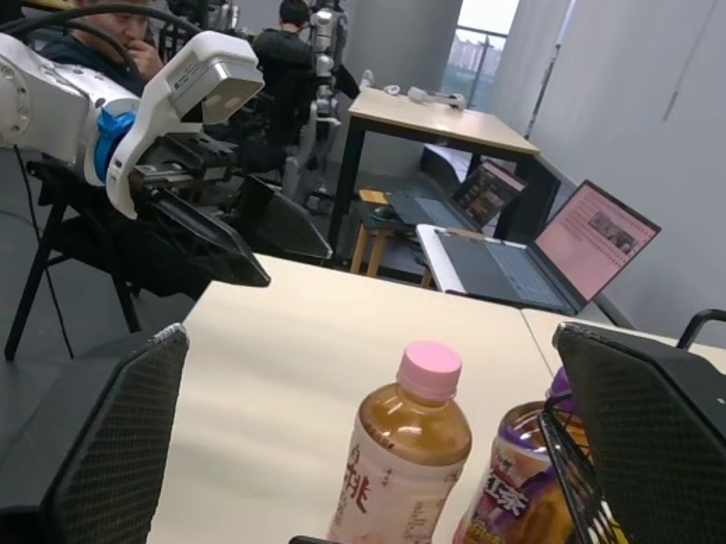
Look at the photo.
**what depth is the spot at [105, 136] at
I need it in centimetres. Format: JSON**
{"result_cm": 30.6}

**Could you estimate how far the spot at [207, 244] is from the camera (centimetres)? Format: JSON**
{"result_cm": 27.0}

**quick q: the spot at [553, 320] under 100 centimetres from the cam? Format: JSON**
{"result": true}

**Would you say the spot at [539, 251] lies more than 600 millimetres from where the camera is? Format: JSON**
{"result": true}

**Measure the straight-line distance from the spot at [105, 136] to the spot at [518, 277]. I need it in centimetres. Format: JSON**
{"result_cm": 98.4}

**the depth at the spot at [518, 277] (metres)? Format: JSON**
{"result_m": 1.165}

